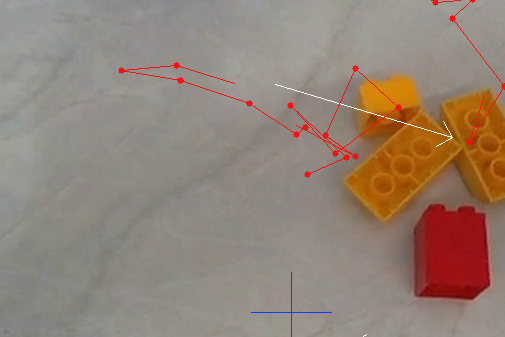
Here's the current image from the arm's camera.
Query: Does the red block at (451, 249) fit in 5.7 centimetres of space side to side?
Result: yes
